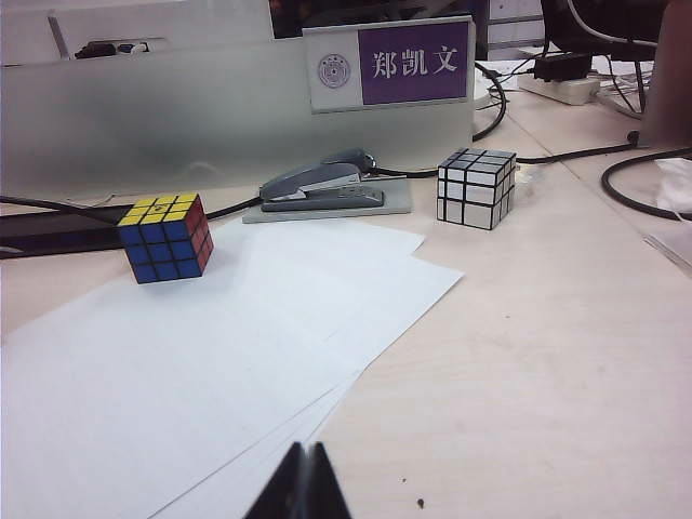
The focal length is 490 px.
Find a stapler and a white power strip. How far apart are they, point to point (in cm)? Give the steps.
Stapler: at (325, 184), depth ~ 52.3 cm
White power strip: at (575, 91), depth ~ 78.8 cm
Gap in the image plane ~ 42.8 cm
Depth gap = 78.8 - 52.3 = 26.5 cm
Straight-line distance = sqrt(gap in the image plane**2 + depth gap**2) = sqrt(42.8**2 + 26.5**2) = 50.3 cm
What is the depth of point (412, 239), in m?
0.462
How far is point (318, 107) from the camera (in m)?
0.570
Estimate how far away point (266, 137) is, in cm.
59.3
